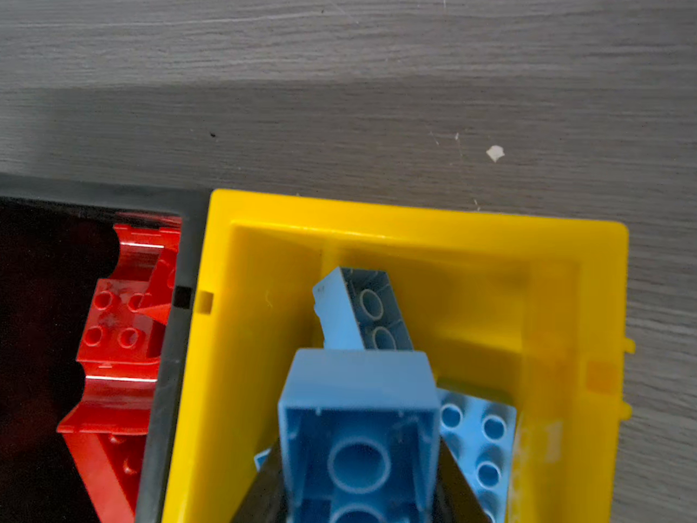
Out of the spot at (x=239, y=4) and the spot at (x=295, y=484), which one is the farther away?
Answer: the spot at (x=239, y=4)
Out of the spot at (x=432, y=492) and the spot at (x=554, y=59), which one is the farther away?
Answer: the spot at (x=554, y=59)
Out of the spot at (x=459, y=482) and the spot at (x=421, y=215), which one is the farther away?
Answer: the spot at (x=421, y=215)
